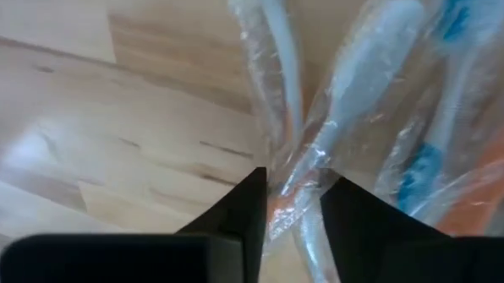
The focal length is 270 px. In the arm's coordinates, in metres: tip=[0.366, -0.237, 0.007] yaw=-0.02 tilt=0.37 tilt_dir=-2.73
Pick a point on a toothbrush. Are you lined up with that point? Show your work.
Toothbrush: pixel (476, 5)
Spot straight below the gripper: (295, 174)
Error right in the image: about 0.045 m
Error up in the image: about 0.063 m
Image right, in the arm's axes = (cos(yaw), sin(yaw)) = (cos(-0.02), sin(-0.02)) = (1.000, -0.020)
Image up, in the arm's axes = (-sin(yaw), cos(yaw)) = (0.020, 1.000)
Move = error right * image right + error up * image up = 0.045 * (1.000, -0.020) + 0.063 * (0.020, 1.000) = (0.046, 0.062) m
Target = tip + move = (0.366, -0.237) + (0.046, 0.062) = (0.412, -0.175) m
Length of the move = sqrt(0.046^2 + 0.062^2) = 0.077 m
Lined up (within 0.02 m)? 0.077 >= 0.02, so no
